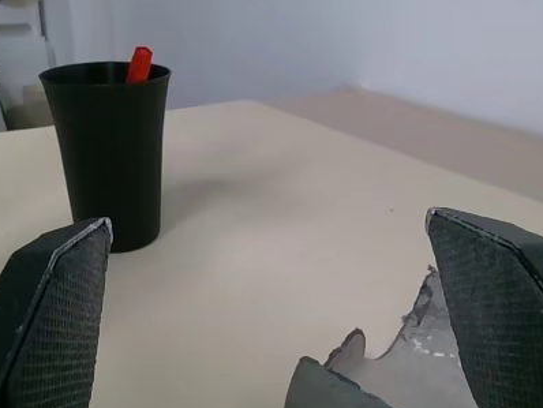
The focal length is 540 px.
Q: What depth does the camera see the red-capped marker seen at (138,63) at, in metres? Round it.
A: 0.31 m.
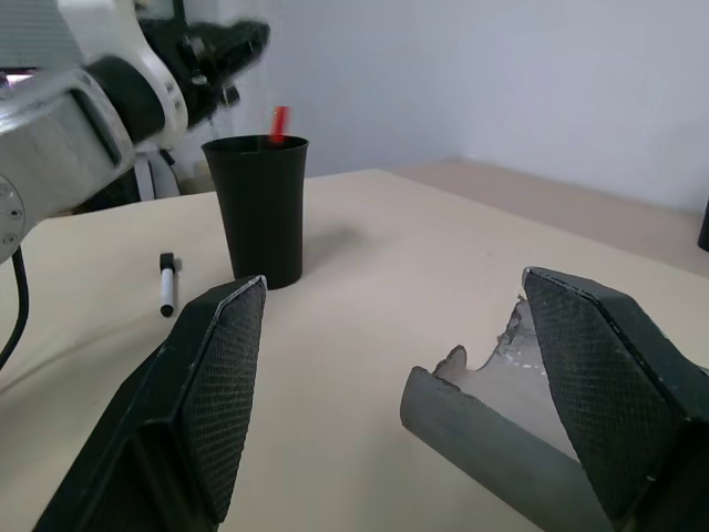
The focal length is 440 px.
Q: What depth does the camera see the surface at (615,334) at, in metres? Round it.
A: 0.07 m.
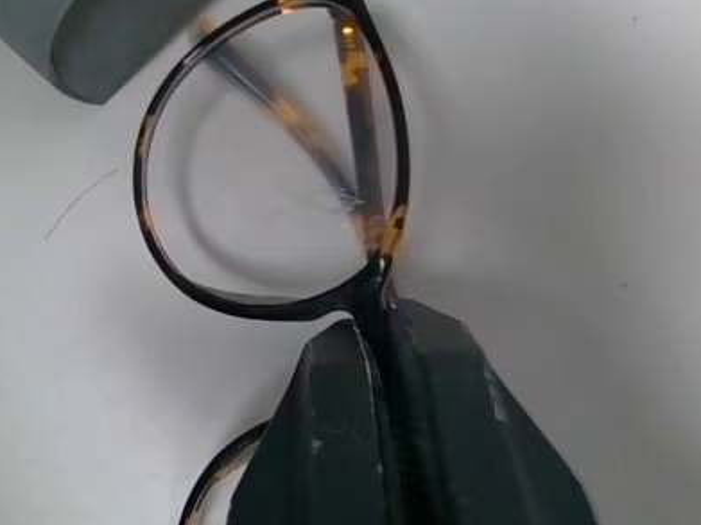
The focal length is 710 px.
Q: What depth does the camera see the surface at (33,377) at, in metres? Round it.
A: 0.12 m.
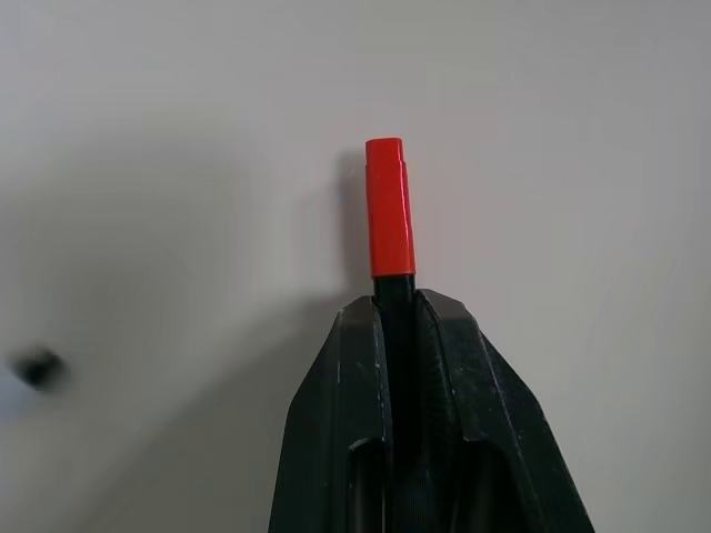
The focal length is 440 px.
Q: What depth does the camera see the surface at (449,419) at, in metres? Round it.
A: 0.06 m.
